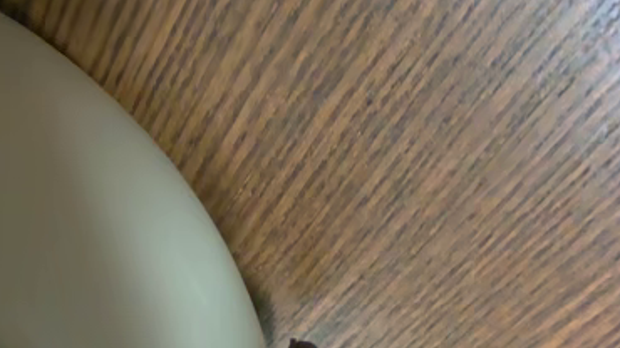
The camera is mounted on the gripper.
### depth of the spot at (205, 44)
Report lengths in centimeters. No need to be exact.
Close to 8 cm.

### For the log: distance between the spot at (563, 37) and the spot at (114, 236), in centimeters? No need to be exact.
It's about 7 cm.

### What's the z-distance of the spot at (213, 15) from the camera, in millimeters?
Its depth is about 83 mm.

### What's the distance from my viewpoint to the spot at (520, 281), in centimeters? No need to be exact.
It's roughly 10 cm from the lens.

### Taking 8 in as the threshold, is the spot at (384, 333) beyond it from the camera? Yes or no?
No.

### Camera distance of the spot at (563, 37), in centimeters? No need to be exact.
Roughly 8 cm from the viewpoint.

